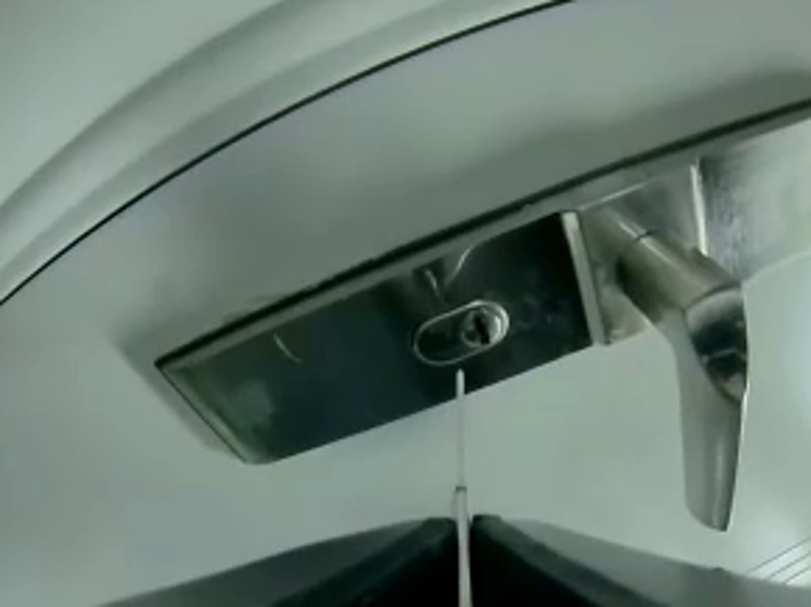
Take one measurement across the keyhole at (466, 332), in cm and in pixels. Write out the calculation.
Physical size ≈ 3.8 cm
Endpoints: (415, 354), (503, 318)
Apparent size = √((503 - 415)² + (354 - 318)²) = 95 px
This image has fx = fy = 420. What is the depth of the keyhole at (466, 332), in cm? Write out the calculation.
Depth = focal length · physical size / apparent size = 420 · 3.8 / 95 = 16.8 cm
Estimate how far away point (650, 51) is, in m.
0.126
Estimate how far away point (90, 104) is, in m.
0.111
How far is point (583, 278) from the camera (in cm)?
15.6
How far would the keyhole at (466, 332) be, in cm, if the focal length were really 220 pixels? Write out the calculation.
Depth = focal length · physical size / apparent size = 220 · 3.8 / 95 = 8.8 cm
